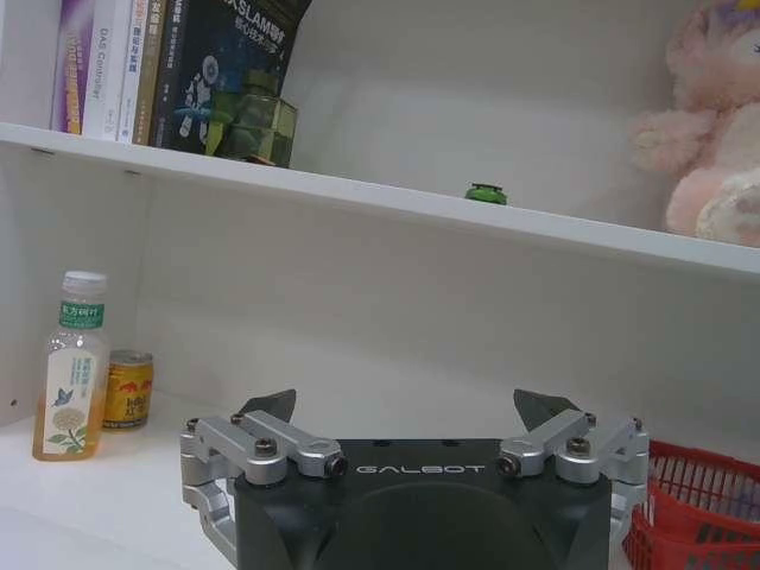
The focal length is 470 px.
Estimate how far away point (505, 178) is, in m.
0.598
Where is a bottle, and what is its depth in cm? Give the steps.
Pixel: (73, 400)
Edges: (64, 459), (89, 272)
Apparent size = √((89 - 64)² + (459 - 272)²) = 189 px
Real size ≈ 20.4 cm
Depth = focal length × real size / apparent size = 470 × 20.4 / 189 = 50.7 cm
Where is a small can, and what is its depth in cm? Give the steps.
Pixel: (131, 371)
Edges: (124, 428), (133, 351)
Apparent size = √((133 - 124)² + (428 - 351)²) = 78 px
Real size ≈ 9.7 cm
Depth = focal length × real size / apparent size = 470 × 9.7 / 78 = 58.4 cm
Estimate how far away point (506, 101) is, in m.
0.590
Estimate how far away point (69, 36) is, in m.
0.510
